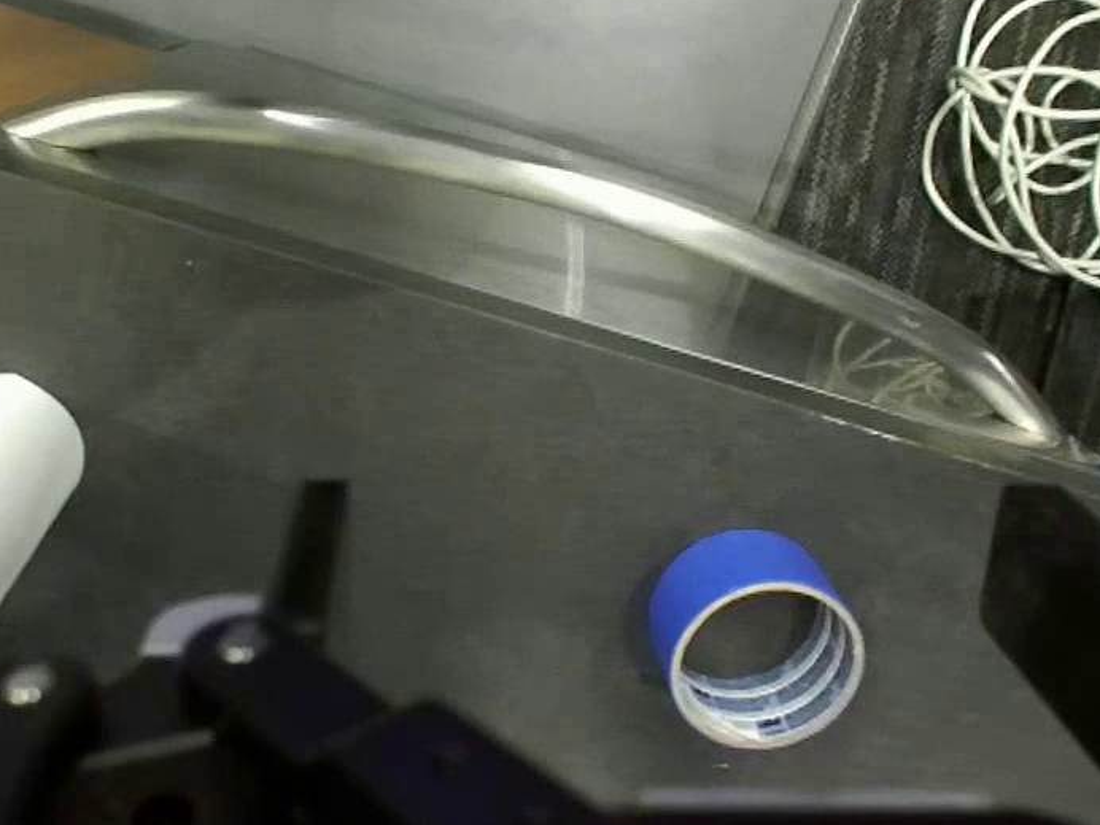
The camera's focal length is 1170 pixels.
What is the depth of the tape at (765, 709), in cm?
53.7
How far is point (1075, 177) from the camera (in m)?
1.368
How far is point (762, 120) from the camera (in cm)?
135.7
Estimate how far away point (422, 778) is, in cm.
8.8
